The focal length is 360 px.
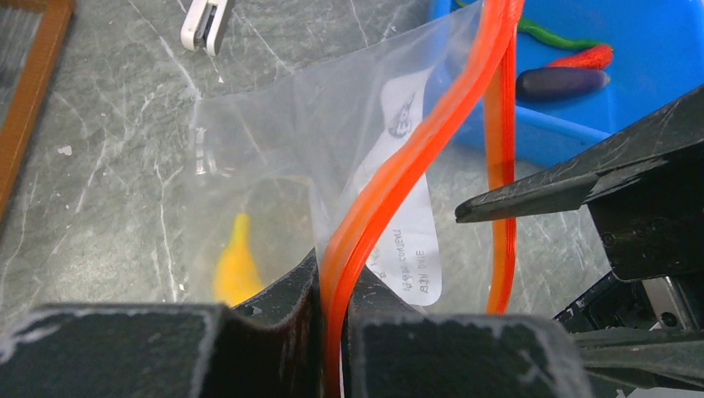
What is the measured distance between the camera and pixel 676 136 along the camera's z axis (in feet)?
0.375

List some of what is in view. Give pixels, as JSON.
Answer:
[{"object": "zip-top bag", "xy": [332, 124]}, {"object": "zipper", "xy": [390, 182]}]

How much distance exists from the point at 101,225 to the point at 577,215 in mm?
591

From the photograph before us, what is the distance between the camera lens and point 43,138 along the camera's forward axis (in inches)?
14.55

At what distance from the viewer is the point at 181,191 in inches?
15.27

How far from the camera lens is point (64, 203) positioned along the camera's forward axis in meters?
0.357

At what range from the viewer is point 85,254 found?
0.349 meters

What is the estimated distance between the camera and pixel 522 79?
0.505m

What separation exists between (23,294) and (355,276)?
0.390 m

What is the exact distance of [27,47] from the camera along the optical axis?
38.1 cm

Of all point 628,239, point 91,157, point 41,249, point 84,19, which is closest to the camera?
point 628,239

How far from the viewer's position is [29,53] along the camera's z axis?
1.244 feet

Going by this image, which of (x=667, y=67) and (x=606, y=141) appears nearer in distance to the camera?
(x=606, y=141)

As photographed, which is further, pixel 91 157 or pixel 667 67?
pixel 667 67

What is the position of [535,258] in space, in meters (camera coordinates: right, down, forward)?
(0.242, 0.075, 0.468)

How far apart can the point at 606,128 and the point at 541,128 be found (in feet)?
0.901

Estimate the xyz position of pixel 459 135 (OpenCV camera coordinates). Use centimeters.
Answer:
(14.2, -8.6, 46.8)

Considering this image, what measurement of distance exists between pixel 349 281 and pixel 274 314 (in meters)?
0.024
